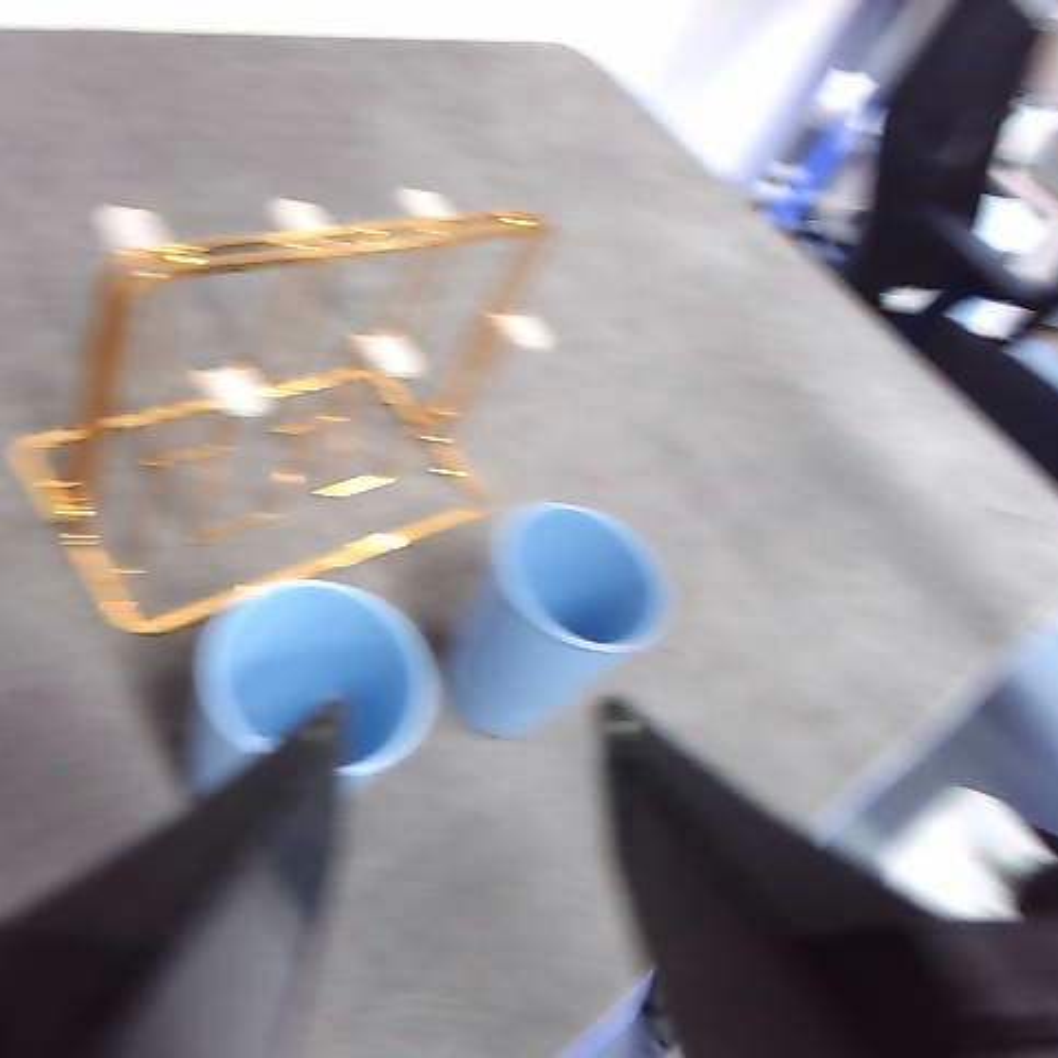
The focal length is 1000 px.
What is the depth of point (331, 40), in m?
0.885
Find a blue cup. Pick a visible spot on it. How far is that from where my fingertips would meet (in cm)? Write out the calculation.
Where the fingertips would meet: pixel (471, 732), depth ≈ 13.3 cm
Blue cup: pixel (571, 600), depth ≈ 50.6 cm
Forward = object depth − fingertip depth = 50.6 − 13.3 = 37.3 cm
Right of the fingertips ≈ 5.1 cm
Down from the fingertips ≈ 0.9 cm
Distance = √(forward² + right² + down²) = √(37.3² + 5.1² + 0.9²) = 37.7 cm
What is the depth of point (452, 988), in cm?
42.1
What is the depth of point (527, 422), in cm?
67.0
